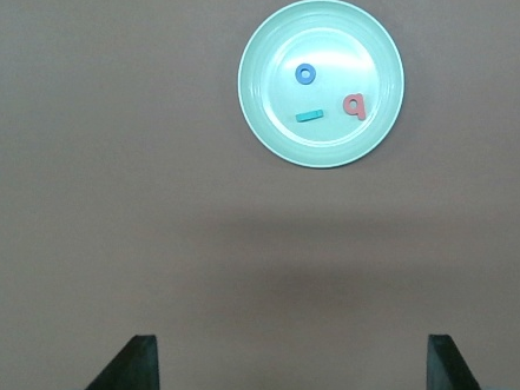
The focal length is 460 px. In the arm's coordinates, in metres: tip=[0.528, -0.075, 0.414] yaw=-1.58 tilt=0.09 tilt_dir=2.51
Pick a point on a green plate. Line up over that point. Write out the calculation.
Green plate: pixel (321, 72)
Where the gripper would land: (331, 169)
Offset right in the image ≈ -0.010 m
Offset up in the image ≈ 0.120 m
Image right, in the arm's axes = (cos(yaw), sin(yaw)) = (cos(-1.58), sin(-1.58)) = (-0.009, -1.000)
Image up, in the arm's axes = (-sin(yaw), cos(yaw)) = (1.000, -0.009)
Move = offset right × image right + offset up × image up = -0.010 × (-0.009, -1.000) + 0.120 × (1.000, -0.009) = (0.120, 0.009) m
New position = tip + move = (0.528, -0.075) + (0.120, 0.009) = (0.648, -0.066) m
Length of the move = √(0.120² + 0.009²) = 0.120 m
Lined up already (within 0.02 m)? 0.120 ≥ 0.02, so no
